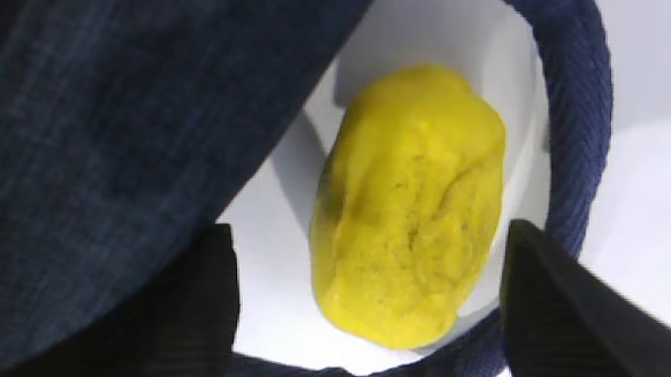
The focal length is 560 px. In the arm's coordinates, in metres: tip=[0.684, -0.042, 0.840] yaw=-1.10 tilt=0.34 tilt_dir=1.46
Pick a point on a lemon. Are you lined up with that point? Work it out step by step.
Lemon: at (408, 206)
Spot straight below the gripper: (366, 258)
Gap right in the picture ≈ 0.008 m
Gap up in the picture ≈ 0.012 m
Picture right, in the arm's axes = (cos(yaw), sin(yaw)) = (cos(-1.10), sin(-1.10)) = (0.454, -0.891)
Picture up, in the arm's axes = (-sin(yaw), cos(yaw)) = (0.891, 0.454)
Move = gap right × picture right + gap up × picture up = 0.008 × (0.454, -0.891) + 0.012 × (0.891, 0.454) = (0.014, -0.002) m
Goal = tip + move = (0.684, -0.042) + (0.014, -0.002) = (0.698, -0.044) m
Length of the move = √(0.014² + (-0.002)²) = 0.014 m
Lined up (within 0.02 m)? 0.014 < 0.02, so yes
